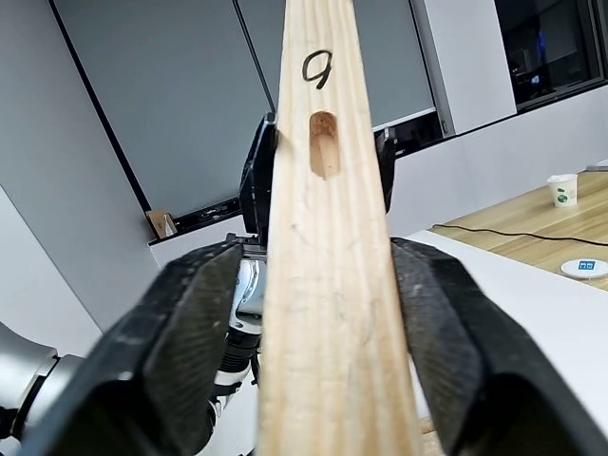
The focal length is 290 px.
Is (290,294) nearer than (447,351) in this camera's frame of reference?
No

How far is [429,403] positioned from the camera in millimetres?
66

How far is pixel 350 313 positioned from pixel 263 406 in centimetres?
3.0

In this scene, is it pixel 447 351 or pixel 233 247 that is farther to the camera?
pixel 233 247

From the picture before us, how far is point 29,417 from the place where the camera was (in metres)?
0.222

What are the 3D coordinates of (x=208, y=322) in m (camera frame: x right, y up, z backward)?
(-0.026, -0.022, -0.076)

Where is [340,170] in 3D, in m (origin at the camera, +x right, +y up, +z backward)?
(0.011, 0.023, -0.100)

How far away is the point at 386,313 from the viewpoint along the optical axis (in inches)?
3.01

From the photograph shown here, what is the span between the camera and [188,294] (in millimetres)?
67

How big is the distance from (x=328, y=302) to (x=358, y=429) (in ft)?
0.097

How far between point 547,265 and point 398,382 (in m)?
0.725

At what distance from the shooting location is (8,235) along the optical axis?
2.890 ft

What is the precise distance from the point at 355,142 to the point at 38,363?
1.032 ft

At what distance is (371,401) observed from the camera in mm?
68

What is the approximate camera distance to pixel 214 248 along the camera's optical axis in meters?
0.090

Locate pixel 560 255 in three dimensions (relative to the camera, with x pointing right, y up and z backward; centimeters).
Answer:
(55.1, -3.8, -63.0)

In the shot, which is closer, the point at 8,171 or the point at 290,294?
the point at 290,294

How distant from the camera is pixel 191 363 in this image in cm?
6.8

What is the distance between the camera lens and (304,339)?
0.074 metres

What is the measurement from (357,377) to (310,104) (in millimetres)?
97

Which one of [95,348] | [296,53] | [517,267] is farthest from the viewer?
[517,267]

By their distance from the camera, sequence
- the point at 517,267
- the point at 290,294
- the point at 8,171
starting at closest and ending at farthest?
the point at 290,294 < the point at 517,267 < the point at 8,171
